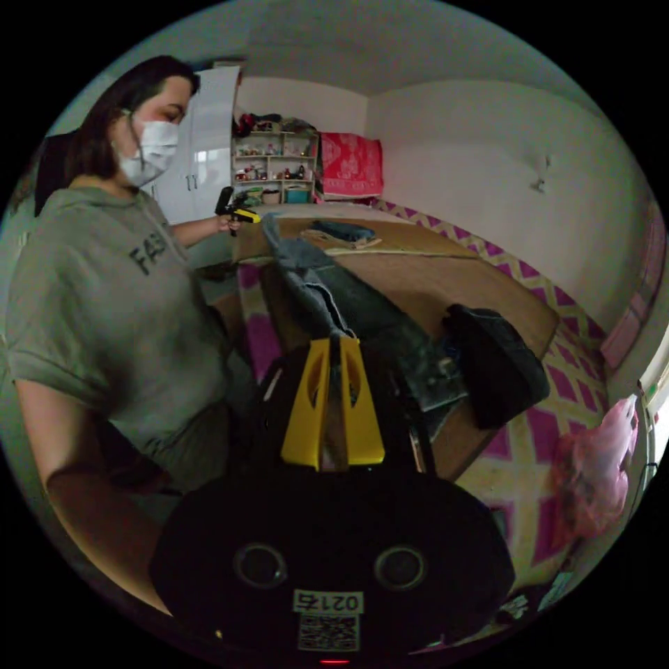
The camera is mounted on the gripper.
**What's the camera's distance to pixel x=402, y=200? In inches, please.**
94.1 in

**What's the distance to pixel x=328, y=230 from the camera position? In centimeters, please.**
114.7 cm

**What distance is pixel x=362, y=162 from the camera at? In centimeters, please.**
232.7 cm

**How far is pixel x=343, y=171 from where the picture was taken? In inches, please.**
93.5 in

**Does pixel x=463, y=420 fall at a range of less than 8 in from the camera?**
nope

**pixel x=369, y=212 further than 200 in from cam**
nope

